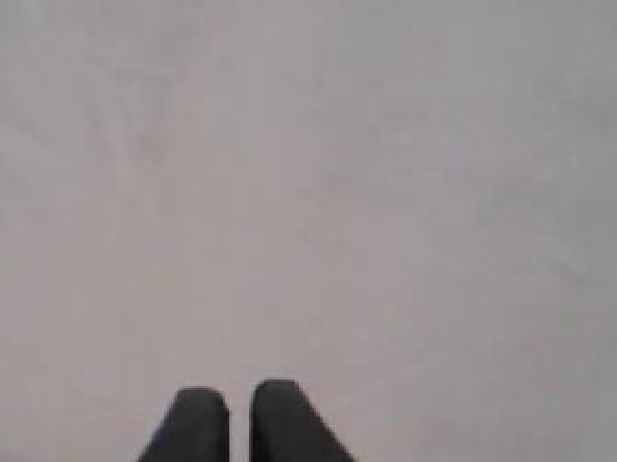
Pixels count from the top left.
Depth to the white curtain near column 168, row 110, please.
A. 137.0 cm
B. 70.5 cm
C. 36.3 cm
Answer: B
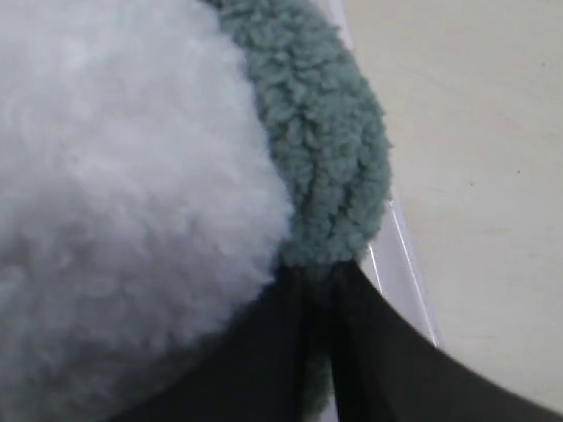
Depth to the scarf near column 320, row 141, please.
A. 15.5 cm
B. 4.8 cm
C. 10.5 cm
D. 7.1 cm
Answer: C
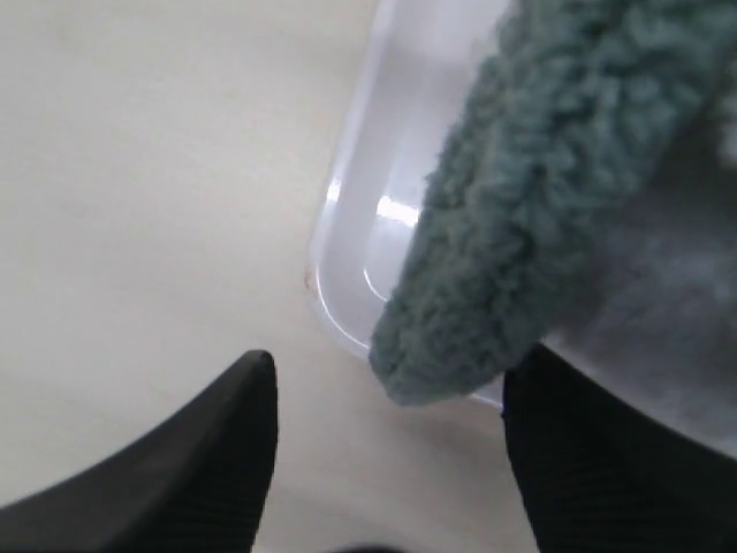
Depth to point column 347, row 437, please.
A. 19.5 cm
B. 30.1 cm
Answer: A
